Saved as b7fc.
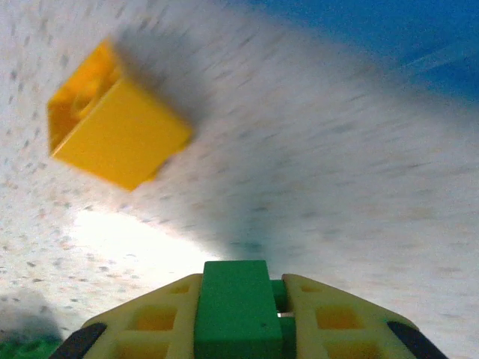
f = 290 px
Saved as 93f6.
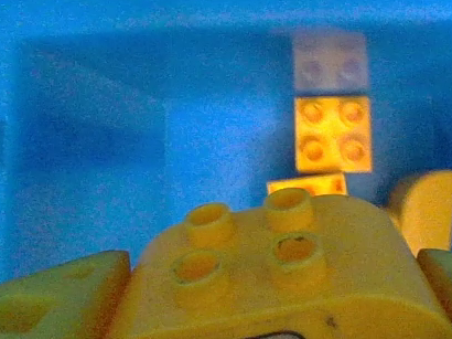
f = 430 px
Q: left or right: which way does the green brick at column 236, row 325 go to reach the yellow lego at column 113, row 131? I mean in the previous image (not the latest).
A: left
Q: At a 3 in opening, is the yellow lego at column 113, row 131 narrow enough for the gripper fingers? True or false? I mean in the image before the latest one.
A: true
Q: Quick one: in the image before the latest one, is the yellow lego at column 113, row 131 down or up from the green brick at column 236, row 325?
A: up
